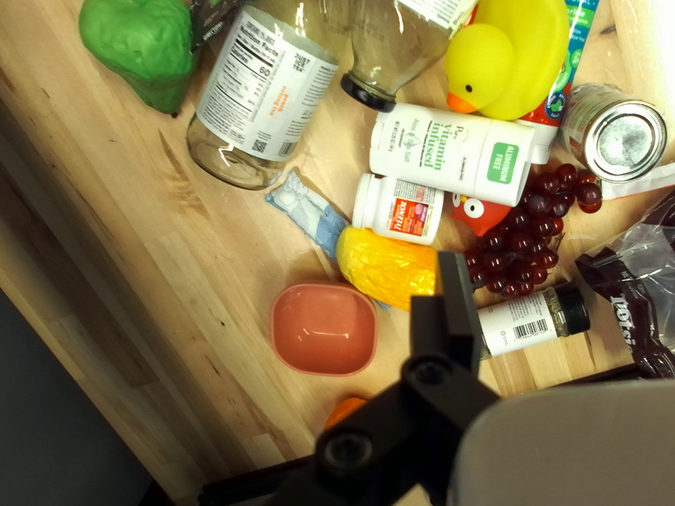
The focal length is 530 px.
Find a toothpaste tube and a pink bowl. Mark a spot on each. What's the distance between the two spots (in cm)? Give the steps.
Toothpaste tube: pixel (543, 118), depth ≈ 37.7 cm
Pink bowl: pixel (324, 326), depth ≈ 48.9 cm
Offset across the image ≈ 23.3 cm
Depth offset = 48.9 - 37.7 = 11.2 cm
Total distance = √(offset across the image² + depth offset²) = √(23.3² + 11.2²) = 25.9 cm
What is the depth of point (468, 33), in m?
0.33
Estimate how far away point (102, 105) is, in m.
0.42
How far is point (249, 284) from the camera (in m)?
0.49
